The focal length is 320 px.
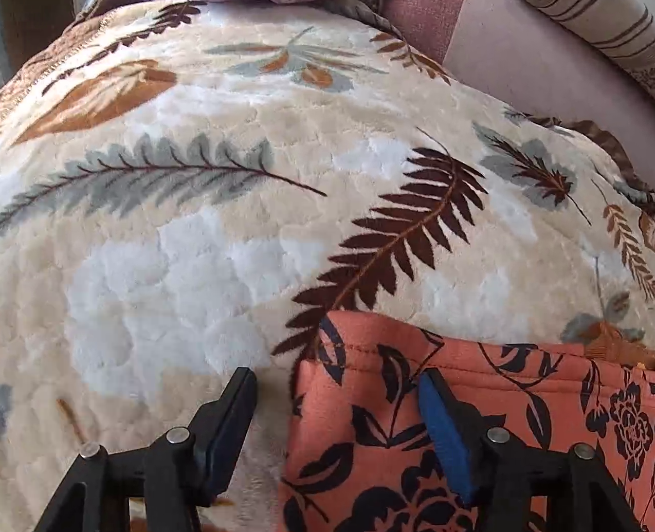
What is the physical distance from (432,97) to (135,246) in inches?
11.52

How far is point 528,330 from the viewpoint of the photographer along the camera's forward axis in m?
0.159

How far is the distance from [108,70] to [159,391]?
0.308 meters

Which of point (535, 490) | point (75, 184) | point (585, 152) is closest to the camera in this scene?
point (535, 490)

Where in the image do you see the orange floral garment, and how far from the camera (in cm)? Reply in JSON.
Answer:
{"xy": [554, 406], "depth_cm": 11.7}

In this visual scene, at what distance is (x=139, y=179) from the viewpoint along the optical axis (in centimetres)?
15.6

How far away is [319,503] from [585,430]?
0.151 metres

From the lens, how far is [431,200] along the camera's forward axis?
193mm

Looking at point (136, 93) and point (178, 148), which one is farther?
point (136, 93)

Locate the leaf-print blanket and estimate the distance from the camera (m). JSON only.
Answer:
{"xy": [181, 246], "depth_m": 0.141}

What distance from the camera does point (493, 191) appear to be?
0.700 ft

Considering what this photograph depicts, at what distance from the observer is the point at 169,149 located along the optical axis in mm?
170

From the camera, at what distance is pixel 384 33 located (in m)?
0.312

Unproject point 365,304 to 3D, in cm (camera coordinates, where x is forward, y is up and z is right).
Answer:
(14.7, -1.8, 1.8)

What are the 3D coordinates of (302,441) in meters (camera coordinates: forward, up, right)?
(0.091, -0.057, -0.008)

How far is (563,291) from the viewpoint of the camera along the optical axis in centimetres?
18.2

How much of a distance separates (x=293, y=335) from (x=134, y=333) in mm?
71

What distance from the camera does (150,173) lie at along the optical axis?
159 mm

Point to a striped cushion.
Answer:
[618,42]

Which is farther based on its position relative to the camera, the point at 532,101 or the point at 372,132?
the point at 532,101
